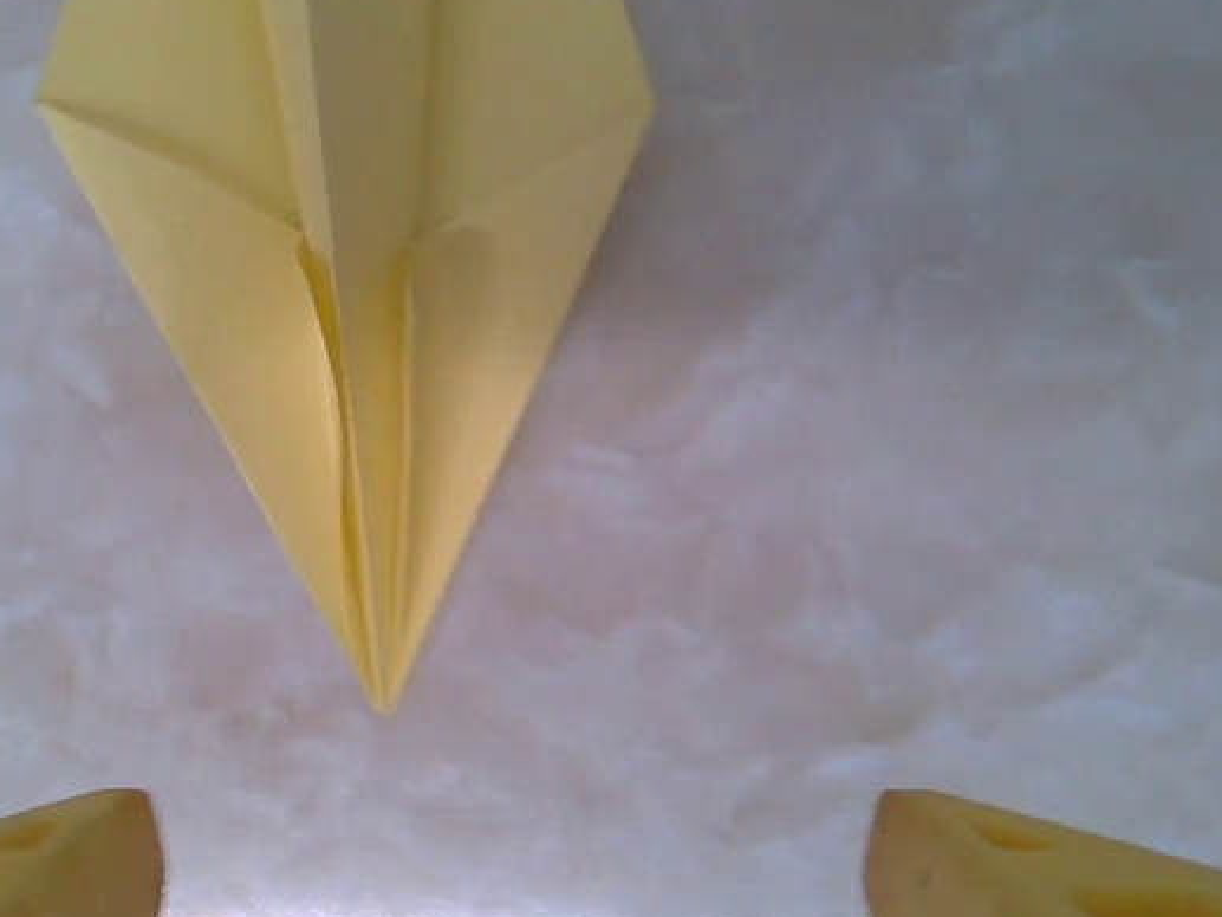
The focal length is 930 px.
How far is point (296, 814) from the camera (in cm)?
21.0
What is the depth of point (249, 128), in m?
0.182
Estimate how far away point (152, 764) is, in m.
0.212
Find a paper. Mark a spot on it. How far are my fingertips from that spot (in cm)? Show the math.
Where the fingertips would meet: pixel (517, 838), depth ≈ 9.3 cm
Paper: pixel (346, 128), depth ≈ 17.0 cm
Ahead = object depth - fingertip depth = 17.0 - 9.3 = 7.7 cm
Right of the fingertips ≈ -3.1 cm
Down from the fingertips ≈ -10.1 cm
Distance = sqrt(ahead^2 + right^2 + down^2) = sqrt(7.7^2 + (-3.1)^2 + (-10.1)^2) = 13.1 cm
